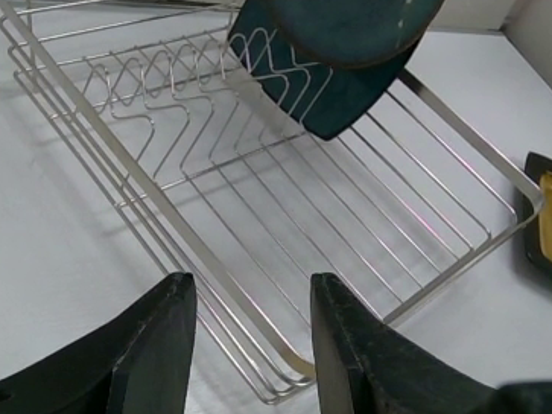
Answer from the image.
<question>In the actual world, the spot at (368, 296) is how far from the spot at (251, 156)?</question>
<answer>17.9 cm.</answer>
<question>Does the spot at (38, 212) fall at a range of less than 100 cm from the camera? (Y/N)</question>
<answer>Y.</answer>
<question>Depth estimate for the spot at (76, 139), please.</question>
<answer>52.8 cm.</answer>
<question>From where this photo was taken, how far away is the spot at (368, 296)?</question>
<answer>52.2 cm.</answer>
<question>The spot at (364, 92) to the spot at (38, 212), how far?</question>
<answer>30.0 cm.</answer>
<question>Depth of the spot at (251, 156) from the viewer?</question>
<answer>58.8 cm.</answer>
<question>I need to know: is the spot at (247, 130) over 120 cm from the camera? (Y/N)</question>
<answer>N.</answer>
